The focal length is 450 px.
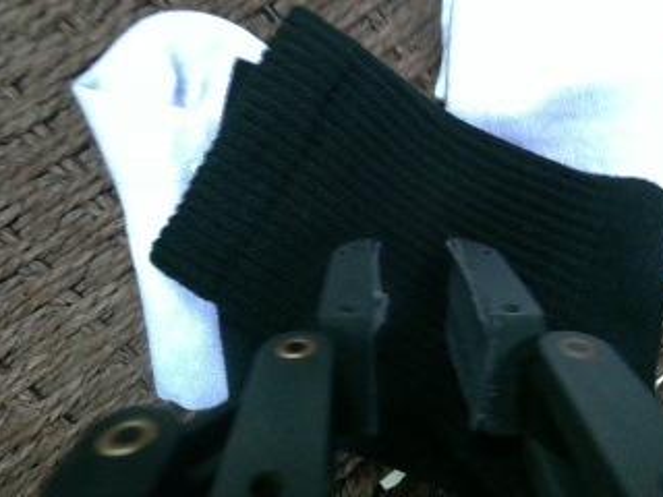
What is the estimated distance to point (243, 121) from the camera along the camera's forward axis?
4.34 inches

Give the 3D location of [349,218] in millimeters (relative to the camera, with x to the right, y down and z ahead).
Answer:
(4, -6, 96)

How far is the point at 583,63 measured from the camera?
120 millimetres

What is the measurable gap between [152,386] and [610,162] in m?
0.150

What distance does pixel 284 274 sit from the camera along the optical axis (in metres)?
0.096

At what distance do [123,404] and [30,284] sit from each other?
43 mm

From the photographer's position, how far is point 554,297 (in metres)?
0.093

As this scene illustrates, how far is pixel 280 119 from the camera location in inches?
4.30

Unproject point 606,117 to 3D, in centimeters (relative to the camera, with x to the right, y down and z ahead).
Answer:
(7.8, -3.8, 12.2)

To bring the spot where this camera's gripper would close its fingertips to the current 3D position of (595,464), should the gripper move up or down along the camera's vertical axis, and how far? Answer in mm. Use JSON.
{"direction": "down", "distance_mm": 18}

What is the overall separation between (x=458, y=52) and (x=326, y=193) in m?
0.064

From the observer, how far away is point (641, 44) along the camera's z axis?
0.380 ft

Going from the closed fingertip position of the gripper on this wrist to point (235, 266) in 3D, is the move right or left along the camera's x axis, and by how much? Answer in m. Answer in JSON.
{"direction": "left", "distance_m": 0.043}

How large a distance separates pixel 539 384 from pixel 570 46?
3.97 inches

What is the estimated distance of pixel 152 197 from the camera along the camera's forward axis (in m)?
0.123

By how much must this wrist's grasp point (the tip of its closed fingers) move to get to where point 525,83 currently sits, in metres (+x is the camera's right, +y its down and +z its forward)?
(0.036, -0.054, 0.012)

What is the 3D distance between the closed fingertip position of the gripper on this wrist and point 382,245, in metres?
0.018

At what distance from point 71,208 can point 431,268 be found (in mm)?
102

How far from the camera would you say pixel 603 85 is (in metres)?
0.120

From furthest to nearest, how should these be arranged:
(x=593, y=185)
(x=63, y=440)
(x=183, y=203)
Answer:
(x=63, y=440) → (x=183, y=203) → (x=593, y=185)

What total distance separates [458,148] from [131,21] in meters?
0.099

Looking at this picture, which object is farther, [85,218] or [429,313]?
[85,218]

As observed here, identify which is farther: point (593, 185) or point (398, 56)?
point (398, 56)

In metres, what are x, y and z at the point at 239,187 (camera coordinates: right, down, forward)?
(-0.022, -0.015, 0.111)

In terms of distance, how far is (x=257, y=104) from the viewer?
11.0cm

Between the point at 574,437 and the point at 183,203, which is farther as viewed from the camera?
the point at 183,203

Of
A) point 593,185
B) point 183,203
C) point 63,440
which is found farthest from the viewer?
point 63,440
